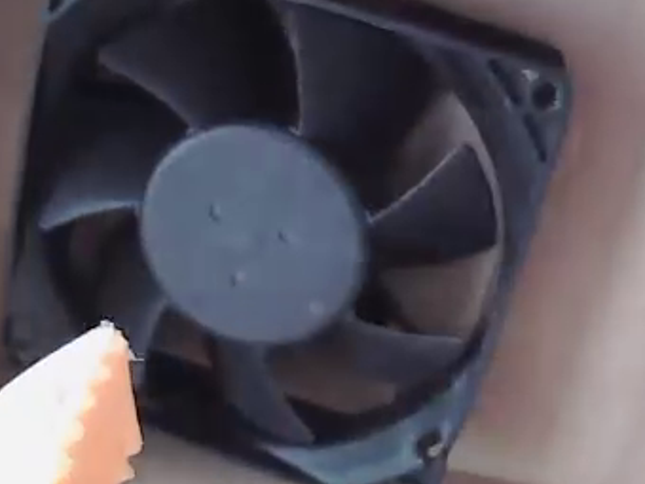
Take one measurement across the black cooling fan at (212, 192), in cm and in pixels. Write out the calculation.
Actual size ≈ 9.7 cm
Edge pixels: (31, 132), (508, 291)
Apparent size = √((508 − 31)² + (291 − 132)²) = 503 px
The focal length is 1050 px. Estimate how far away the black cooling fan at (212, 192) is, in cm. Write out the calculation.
Distance from the camera = focal length × actual size ÷ apparent size = 1050 × 9.7 ÷ 503 = 20.2 cm
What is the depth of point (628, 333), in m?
0.220
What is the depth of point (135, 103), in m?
0.197
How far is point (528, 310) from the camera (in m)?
0.221
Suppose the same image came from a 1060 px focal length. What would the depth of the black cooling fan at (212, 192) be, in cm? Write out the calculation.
Distance from the camera = focal length × actual size ÷ apparent size = 1060 × 9.7 ÷ 503 = 20.4 cm
